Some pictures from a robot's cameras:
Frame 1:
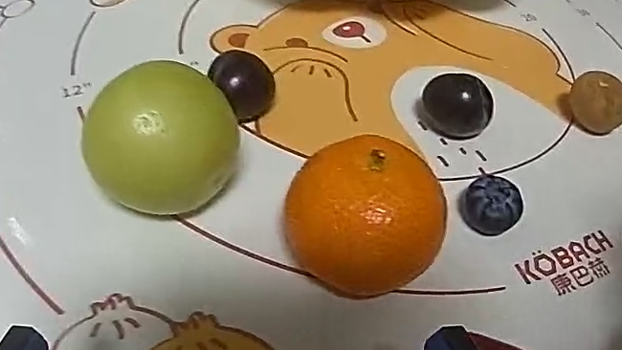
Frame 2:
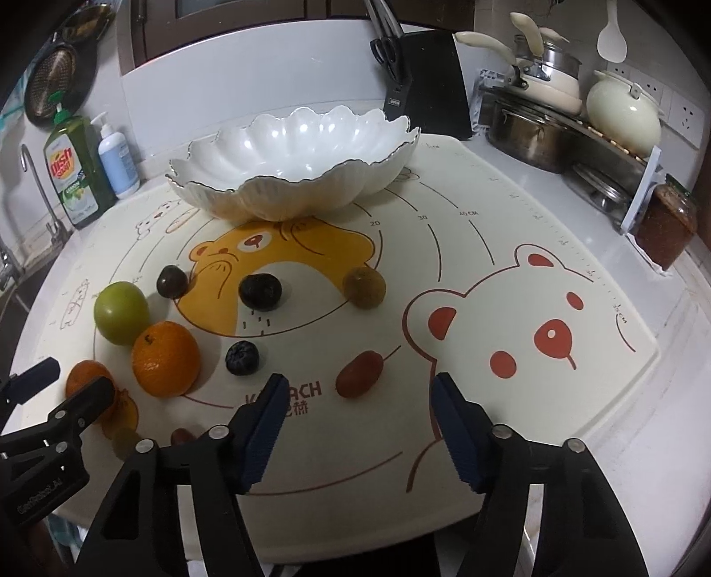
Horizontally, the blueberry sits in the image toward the left.
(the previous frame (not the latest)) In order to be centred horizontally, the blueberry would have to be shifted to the left.
